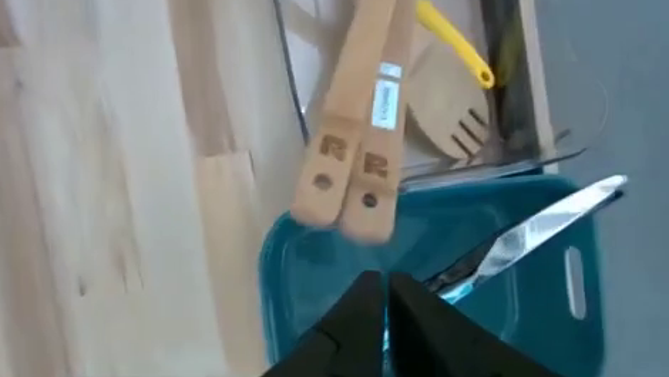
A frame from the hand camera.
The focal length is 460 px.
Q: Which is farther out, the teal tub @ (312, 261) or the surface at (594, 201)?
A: teal tub @ (312, 261)
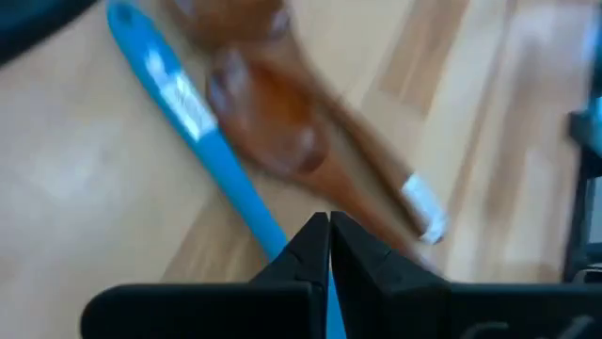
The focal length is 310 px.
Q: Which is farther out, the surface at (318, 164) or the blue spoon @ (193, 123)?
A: surface at (318, 164)
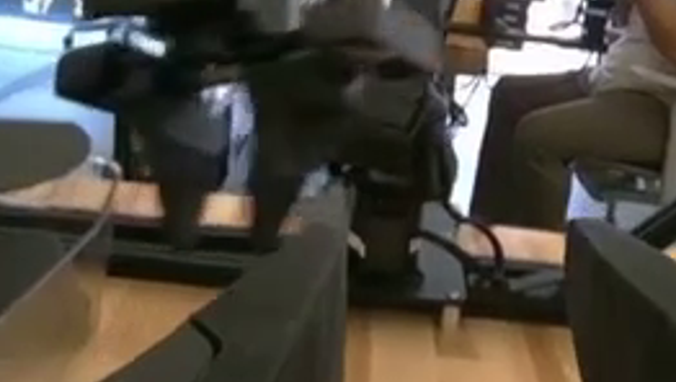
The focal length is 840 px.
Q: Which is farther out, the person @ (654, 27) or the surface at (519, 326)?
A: person @ (654, 27)
